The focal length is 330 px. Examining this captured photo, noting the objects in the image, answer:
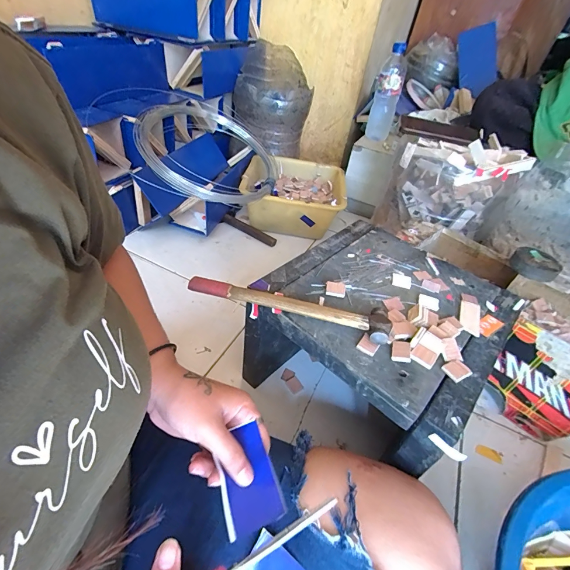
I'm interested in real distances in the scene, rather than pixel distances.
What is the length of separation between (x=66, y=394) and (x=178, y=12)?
1.002 metres

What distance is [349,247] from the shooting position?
522 mm

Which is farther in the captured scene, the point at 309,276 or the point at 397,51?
the point at 397,51

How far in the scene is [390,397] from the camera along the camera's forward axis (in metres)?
0.335

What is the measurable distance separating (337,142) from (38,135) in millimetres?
1132

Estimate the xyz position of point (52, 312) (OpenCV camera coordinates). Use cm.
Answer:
(-11.0, 1.3, 14.8)

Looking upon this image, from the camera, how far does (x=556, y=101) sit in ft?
2.839

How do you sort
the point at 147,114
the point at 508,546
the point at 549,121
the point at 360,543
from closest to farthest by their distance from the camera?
1. the point at 360,543
2. the point at 508,546
3. the point at 147,114
4. the point at 549,121

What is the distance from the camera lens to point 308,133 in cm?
120.9

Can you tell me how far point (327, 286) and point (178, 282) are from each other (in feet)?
1.310

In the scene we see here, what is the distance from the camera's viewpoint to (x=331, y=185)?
94.6 centimetres

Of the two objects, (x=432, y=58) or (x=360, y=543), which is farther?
(x=432, y=58)

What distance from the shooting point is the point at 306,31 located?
3.316ft

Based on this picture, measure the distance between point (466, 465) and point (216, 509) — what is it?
406mm

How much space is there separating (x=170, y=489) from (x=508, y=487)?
1.581 feet

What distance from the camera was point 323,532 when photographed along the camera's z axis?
10.67 inches

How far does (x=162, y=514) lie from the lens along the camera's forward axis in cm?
26.3

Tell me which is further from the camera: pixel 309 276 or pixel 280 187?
pixel 280 187

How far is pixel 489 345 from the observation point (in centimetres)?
40.2

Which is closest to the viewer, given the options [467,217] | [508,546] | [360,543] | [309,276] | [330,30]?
[360,543]

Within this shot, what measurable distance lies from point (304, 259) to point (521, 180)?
0.478m

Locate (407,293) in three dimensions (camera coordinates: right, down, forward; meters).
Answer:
(0.165, 0.011, 0.458)

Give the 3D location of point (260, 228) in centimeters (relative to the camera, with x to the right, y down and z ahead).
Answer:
(-6.9, -15.6, 89.6)
